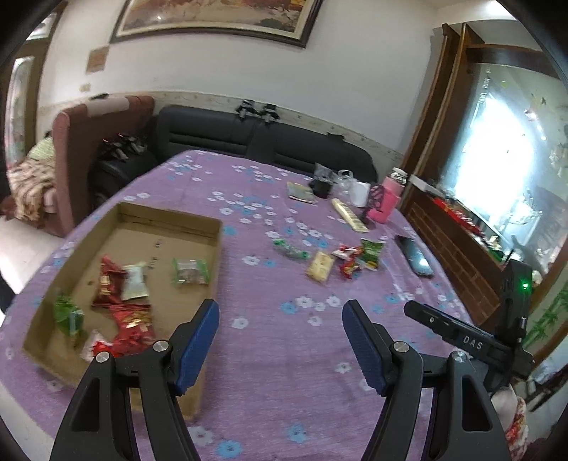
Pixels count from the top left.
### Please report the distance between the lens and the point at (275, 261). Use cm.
37.2 cm, roughly.

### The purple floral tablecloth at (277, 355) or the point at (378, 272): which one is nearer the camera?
It's the purple floral tablecloth at (277, 355).

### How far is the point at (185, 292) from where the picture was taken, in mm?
I'd estimate 262 mm.

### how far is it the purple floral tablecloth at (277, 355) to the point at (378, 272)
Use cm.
My estimate is 30.2 cm.

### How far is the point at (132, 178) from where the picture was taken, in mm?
Close to 1075 mm.

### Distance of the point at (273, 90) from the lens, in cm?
Its depth is about 142.7 cm.

